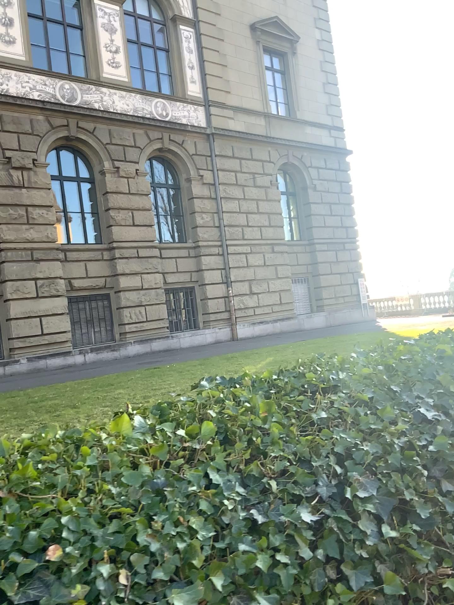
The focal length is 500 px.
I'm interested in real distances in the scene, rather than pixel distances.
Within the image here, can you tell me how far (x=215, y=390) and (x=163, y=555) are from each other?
2.74ft

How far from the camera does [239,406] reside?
5.38 ft

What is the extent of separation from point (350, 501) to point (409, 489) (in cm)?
21

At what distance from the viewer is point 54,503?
1.09m

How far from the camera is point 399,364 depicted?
2150mm

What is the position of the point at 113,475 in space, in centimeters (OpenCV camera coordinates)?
(-27, 43, 121)

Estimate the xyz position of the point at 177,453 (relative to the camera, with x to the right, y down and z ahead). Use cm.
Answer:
(-13, 43, 137)

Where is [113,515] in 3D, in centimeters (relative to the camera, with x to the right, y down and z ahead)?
(-24, 47, 108)

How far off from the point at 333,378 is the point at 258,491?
2.50 feet

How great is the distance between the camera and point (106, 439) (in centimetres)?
139

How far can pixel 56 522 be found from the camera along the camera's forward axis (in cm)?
105

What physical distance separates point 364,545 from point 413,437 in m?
0.50

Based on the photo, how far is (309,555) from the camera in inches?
44.4

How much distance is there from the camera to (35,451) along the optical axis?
130 centimetres

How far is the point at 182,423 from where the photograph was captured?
1.51 meters

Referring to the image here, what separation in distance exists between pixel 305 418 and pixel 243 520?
499 millimetres

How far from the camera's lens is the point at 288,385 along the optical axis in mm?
1832
